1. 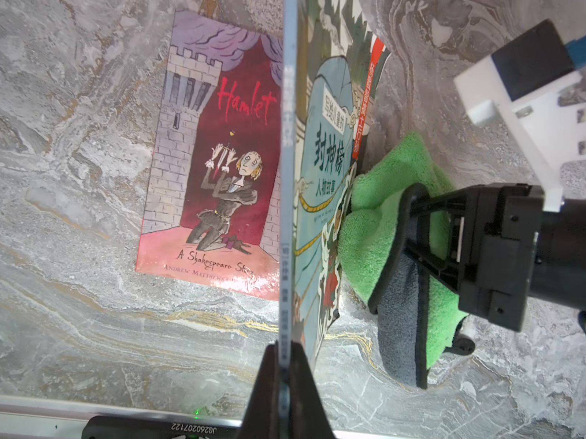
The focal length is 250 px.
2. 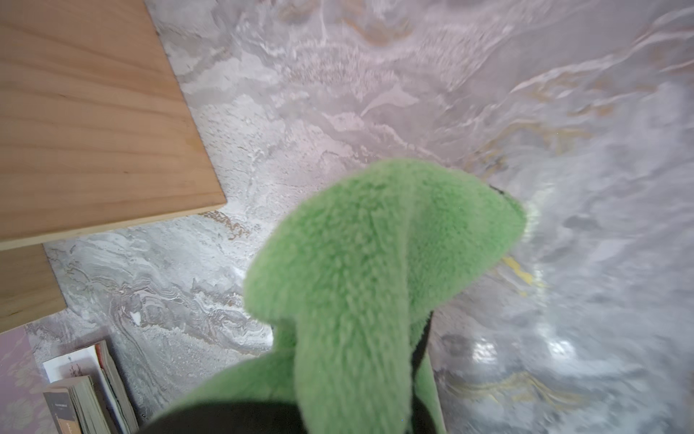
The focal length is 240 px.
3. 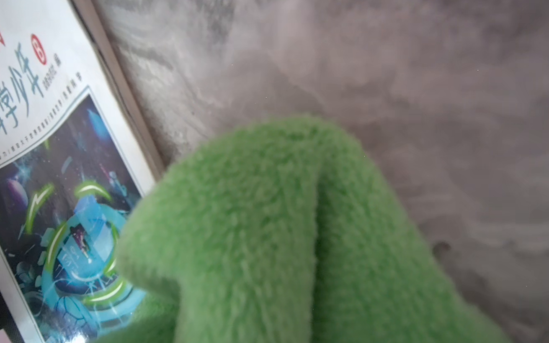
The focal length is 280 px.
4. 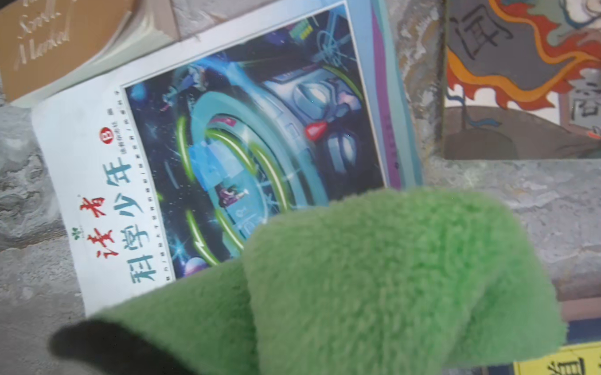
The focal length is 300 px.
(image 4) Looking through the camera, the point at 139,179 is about 23 centimetres away.
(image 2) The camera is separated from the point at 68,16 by 16 centimetres.
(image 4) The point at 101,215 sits 24 centimetres from the camera.
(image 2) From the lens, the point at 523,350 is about 15 centimetres away.
